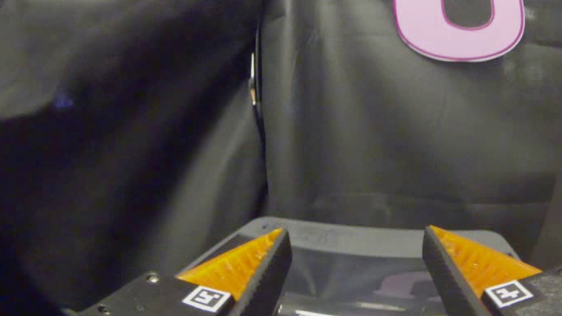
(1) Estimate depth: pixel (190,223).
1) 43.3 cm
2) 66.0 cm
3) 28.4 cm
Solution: 1)
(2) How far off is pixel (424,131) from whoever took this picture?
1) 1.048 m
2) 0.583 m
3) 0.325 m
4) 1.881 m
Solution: 3)
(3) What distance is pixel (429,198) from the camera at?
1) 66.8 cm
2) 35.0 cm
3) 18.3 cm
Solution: 2)
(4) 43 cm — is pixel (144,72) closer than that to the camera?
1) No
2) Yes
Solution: 2)
